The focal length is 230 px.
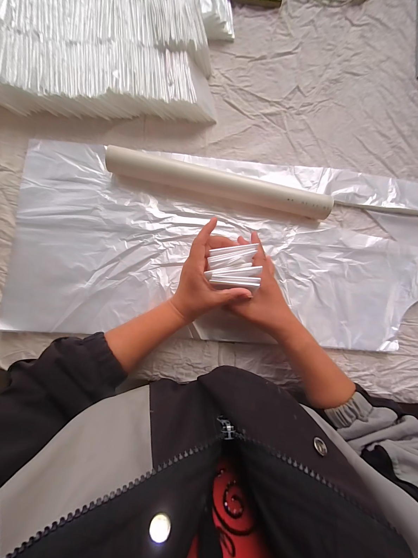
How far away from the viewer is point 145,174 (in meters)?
0.37

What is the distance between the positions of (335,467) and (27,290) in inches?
16.86

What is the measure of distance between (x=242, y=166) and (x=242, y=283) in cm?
22.9

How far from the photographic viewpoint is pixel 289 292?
38.2 cm

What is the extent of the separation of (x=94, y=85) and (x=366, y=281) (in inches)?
21.23

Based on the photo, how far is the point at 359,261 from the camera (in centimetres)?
39.0

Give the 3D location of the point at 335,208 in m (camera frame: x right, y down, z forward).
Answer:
(0.228, -0.127, 0.416)

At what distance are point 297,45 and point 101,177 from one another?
0.46 metres

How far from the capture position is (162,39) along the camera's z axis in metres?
0.37

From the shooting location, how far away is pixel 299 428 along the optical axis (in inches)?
6.70

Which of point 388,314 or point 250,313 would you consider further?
point 388,314

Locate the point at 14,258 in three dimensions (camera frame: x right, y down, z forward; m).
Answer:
(-0.300, -0.032, 0.357)

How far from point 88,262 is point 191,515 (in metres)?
0.33

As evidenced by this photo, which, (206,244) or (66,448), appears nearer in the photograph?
(66,448)

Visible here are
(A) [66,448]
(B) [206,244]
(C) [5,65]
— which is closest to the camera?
(A) [66,448]

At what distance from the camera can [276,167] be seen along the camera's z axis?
403 mm

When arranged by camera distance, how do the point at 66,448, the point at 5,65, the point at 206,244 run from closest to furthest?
the point at 66,448 → the point at 206,244 → the point at 5,65

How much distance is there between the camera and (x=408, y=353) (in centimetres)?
38.9

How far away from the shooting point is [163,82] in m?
0.37

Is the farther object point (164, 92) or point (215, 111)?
point (215, 111)

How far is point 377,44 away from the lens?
462 millimetres

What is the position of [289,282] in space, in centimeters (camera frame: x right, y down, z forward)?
(13.4, 0.6, 38.4)

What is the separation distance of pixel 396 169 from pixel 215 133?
340 millimetres
